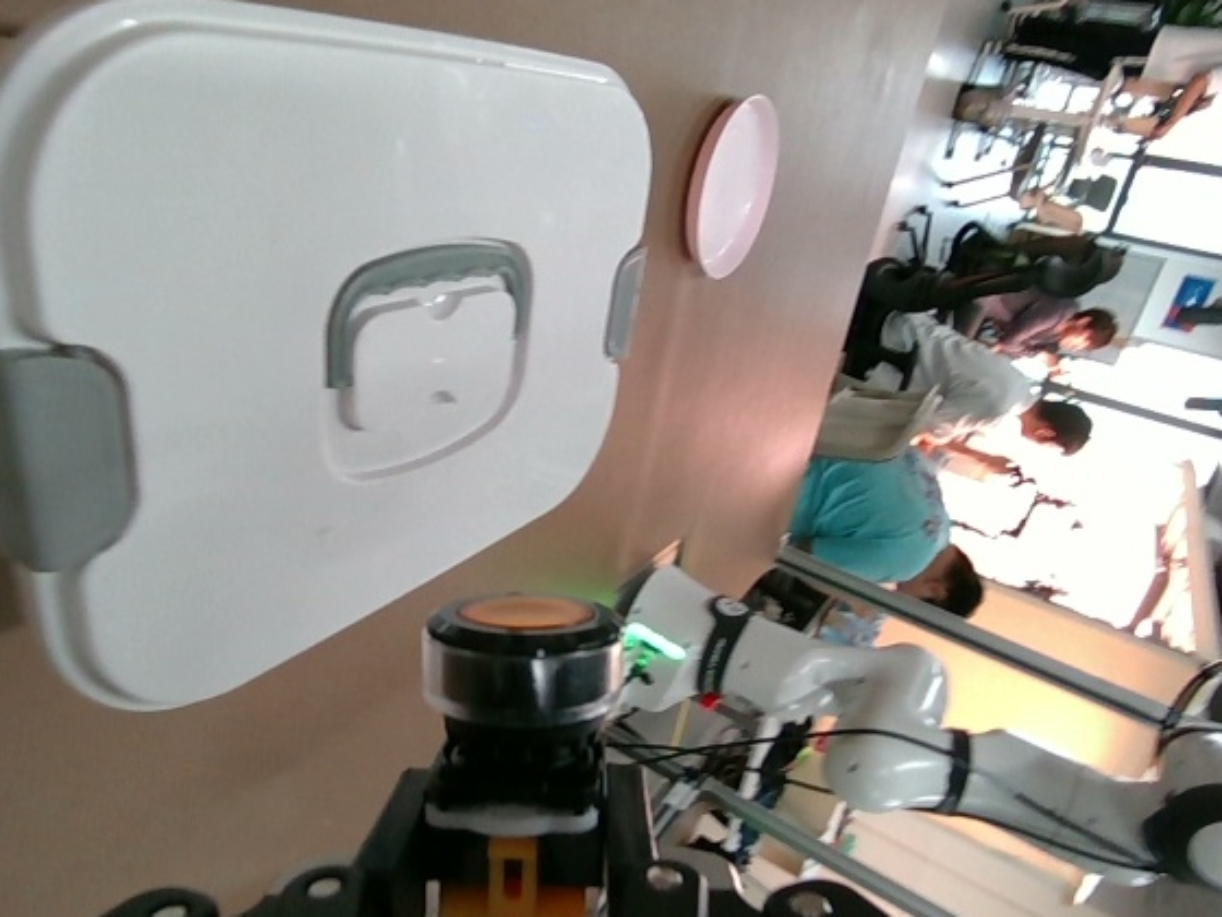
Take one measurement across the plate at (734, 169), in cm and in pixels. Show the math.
Actual size ≈ 17.2 cm
Edges: (709, 274), (753, 96)
Size in pixels = sqrt((753 - 709)^2 + (274 - 96)^2) = 183 px
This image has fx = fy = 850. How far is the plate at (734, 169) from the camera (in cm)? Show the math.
Distance from the camera = focal length * actual size / size in pixels = 850 * 17.2 / 183 = 79.9 cm
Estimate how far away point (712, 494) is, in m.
1.18
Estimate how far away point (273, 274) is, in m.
0.27
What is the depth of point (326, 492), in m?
0.32
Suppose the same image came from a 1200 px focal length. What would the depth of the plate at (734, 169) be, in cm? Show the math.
Distance from the camera = focal length * actual size / size in pixels = 1200 * 17.2 / 183 = 112.8 cm
